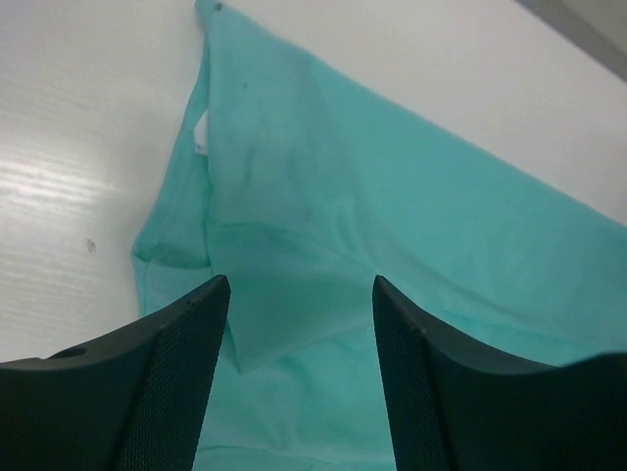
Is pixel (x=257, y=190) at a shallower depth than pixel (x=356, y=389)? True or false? True
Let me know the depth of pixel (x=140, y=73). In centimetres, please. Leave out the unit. 22.4
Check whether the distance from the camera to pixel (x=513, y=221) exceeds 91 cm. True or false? False
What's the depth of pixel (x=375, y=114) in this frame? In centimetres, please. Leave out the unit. 29.1
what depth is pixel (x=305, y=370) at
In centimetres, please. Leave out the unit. 29.3
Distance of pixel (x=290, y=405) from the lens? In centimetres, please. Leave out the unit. 29.2
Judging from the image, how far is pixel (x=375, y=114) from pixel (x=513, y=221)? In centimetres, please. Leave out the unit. 18.4
